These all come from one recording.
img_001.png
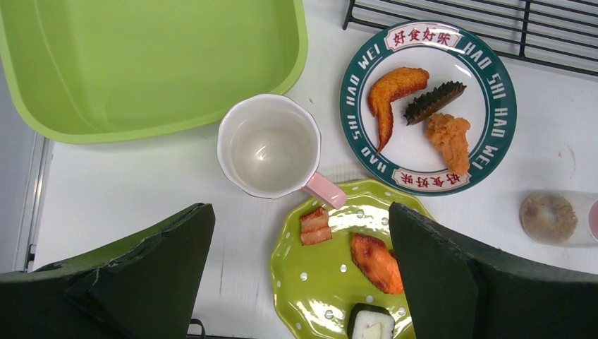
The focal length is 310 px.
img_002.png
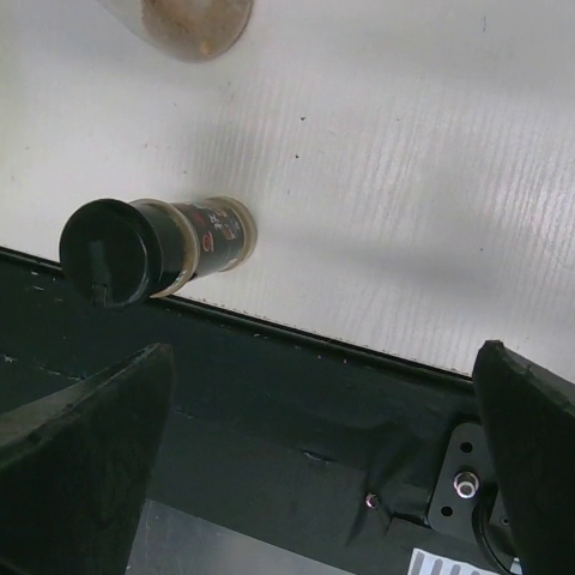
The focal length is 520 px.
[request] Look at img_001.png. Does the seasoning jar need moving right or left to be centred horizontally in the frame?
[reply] Left.
